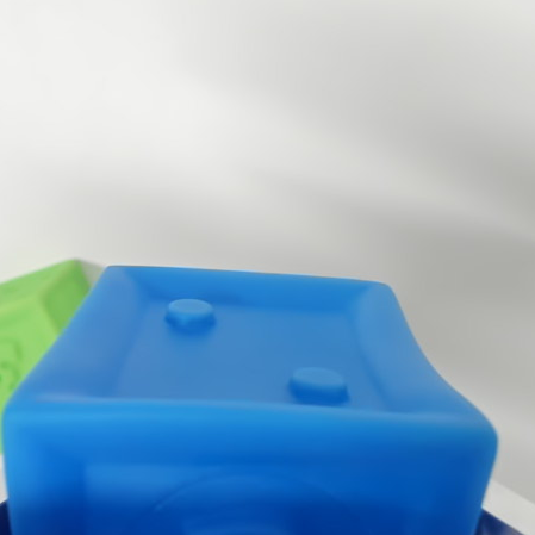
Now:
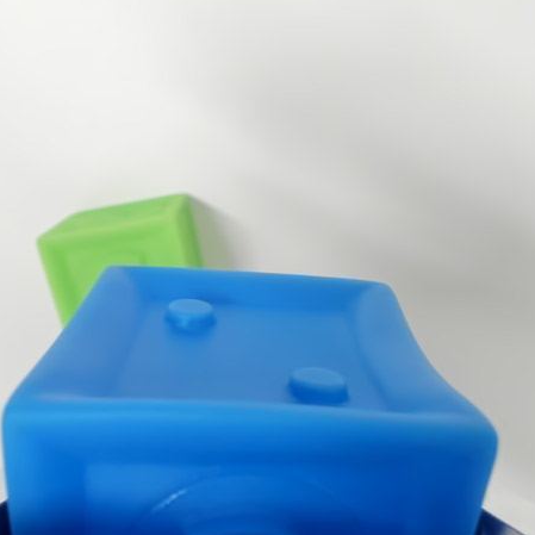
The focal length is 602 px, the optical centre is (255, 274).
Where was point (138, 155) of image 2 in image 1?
[19, 227]
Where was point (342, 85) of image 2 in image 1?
[215, 122]
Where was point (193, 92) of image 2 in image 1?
[61, 154]
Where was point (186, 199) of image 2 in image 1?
[76, 264]
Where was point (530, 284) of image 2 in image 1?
[458, 295]
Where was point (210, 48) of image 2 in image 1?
[68, 106]
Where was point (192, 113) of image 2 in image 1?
[65, 176]
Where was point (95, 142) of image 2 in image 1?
out of view
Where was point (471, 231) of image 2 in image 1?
[383, 251]
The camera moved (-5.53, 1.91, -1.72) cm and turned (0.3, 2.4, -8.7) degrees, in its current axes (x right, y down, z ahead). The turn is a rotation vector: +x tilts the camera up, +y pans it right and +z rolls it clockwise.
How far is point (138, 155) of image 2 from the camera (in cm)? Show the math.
In image 1: (19, 227)
Lens distortion: small
With the camera's turn undone = (19, 227) rotated by (-0.3, -2.4, 8.7) degrees = (-1, 192)
Parallax in x = -1 - 138 = -139 px
Pixels from centre = -1 - 255 = -256 px
Depth = (focal length * move right - pixels from centre * move ahead) / parallax = (602 * (-5.53) - (-256) * (-1.72)) / (-139) = (-3329.06 - 440.32) / (-139) = -3769.38 / (-139) = 27.1 cm
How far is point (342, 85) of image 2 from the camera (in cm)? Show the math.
In image 1: (215, 122)
Lens distortion: small
With the camera's turn undone = (215, 122) rotated by (-0.3, -2.4, 8.7) degrees = (213, 119)
Parallax in x = 213 - 342 = -129 px
Pixels from centre = 213 - 255 = -42 px
Depth = (focal length * move right - pixels from centre * move ahead) / parallax = (602 * (-5.53) - (-42) * (-1.72)) / (-129) = (-3329.06 - 72.24) / (-129) = -3401.3 / (-129) = 26.4 cm
